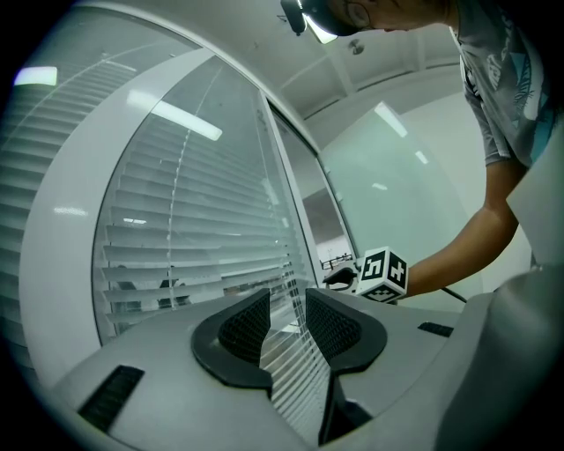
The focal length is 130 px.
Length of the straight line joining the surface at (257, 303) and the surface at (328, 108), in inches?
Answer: roughly 129.3 in
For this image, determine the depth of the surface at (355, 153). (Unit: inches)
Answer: roughly 53.9 in
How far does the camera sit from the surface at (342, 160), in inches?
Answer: roughly 58.4 in
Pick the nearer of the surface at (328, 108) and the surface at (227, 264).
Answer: the surface at (227, 264)
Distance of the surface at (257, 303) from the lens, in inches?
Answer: roughly 3.6 in
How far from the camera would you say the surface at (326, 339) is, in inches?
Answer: roughly 2.8 in
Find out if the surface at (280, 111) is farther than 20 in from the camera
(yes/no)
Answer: yes
